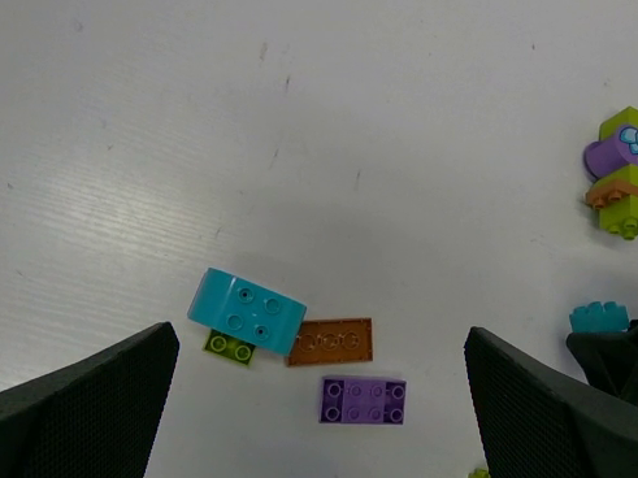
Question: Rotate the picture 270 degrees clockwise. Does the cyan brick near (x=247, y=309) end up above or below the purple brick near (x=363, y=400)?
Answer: Below

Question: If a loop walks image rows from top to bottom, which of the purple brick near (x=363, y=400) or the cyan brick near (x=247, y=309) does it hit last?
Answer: The purple brick

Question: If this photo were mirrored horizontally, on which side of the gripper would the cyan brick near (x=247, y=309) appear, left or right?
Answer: Right

